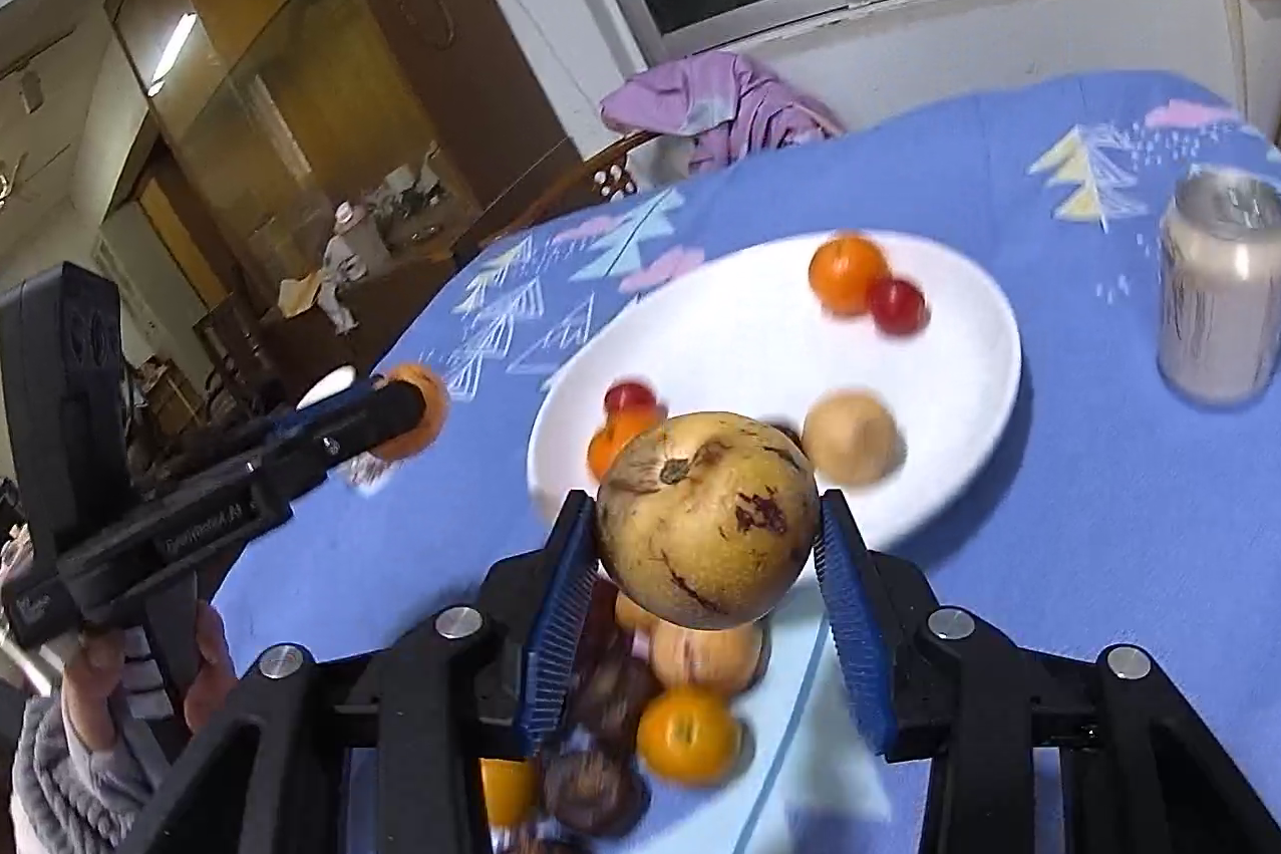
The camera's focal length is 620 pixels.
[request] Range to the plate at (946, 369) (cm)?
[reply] Its depth is about 29.6 cm.
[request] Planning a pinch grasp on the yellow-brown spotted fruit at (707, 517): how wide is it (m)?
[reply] I'd say 0.040 m.
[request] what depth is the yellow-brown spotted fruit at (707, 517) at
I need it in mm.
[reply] About 101 mm from the camera.
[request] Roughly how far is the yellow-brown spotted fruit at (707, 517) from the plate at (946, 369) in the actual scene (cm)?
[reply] Close to 23.0 cm.
